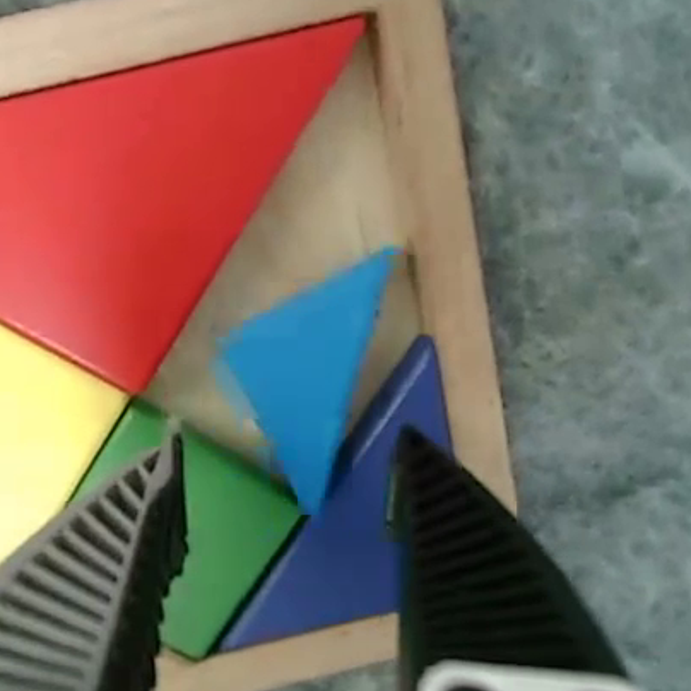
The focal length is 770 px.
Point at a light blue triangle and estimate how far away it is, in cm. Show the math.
Position in the image: (305, 365)
Edges: (221, 340), (359, 382)
Size in pixels = sqrt((359 - 221)**2 + (382 - 340)**2) = 144 px
Real size ~ 2.4 cm
Depth = focal length * real size / size in pixels = 770 * 2.4 / 144 = 12.8 cm
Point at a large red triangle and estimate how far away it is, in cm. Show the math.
Position in the image: (82, 192)
Edges: (48, 90), (117, 385)
Size in pixels = sqrt((117 - 48)**2 + (385 - 90)**2) = 303 px
Real size ~ 4.6 cm
Depth = focal length * real size / size in pixels = 770 * 4.6 / 303 = 11.7 cm
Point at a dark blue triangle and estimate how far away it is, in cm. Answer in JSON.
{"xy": [366, 529], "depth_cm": 13.8}
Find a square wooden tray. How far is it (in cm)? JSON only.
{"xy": [454, 260], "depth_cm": 12.8}
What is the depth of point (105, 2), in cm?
11.4
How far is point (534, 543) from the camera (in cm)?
9.6
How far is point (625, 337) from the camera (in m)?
0.142
